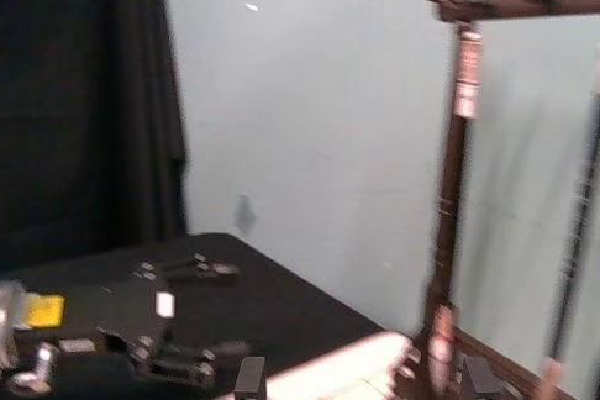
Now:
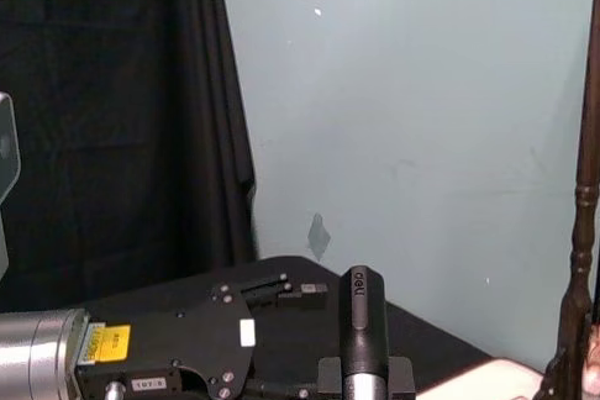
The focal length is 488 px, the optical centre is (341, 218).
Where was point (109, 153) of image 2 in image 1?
[40, 124]
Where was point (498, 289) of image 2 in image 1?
[394, 274]
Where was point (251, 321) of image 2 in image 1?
[169, 296]
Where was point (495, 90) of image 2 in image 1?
[399, 103]
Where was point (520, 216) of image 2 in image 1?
[413, 213]
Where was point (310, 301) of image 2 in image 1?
[224, 280]
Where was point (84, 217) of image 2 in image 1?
[13, 186]
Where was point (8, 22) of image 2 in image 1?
out of view
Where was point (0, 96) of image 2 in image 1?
out of view
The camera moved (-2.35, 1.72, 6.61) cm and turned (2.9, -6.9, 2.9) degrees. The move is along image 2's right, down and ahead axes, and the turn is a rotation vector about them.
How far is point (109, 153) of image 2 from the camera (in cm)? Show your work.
Same point in image 1: (40, 124)
Lens distortion: small
Corrected for the turn = (40, 124) rotated by (-2.9, 6.9, -2.9) degrees = (114, 167)
Shift in y = 167 - 153 = 14 px
Pixels from centre = 167 - 218 = -51 px
Depth = (focal length * move down - pixels from centre * move ahead) / shift = (488 * 1.72 - (-51) * 6.61) / 14 = (839.36 - (-337.11)) / 14 = 1176.47 / 14 = 84.0 cm
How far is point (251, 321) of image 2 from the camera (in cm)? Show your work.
Same point in image 1: (169, 296)
Lens distortion: small
Corrected for the turn = (169, 296) rotated by (-2.9, 6.9, -2.9) degrees = (236, 325)
Shift in x = 236 - 251 = -15 px
Pixels from centre = 236 - 341 = -105 px
Depth = (focal length * move right - pixels from centre * move ahead) / shift = (488 * (-2.35) - (-105) * 6.61) / (-15) = (-1146.8 - (-694.05)) / (-15) = -452.75 / (-15) = 30.2 cm
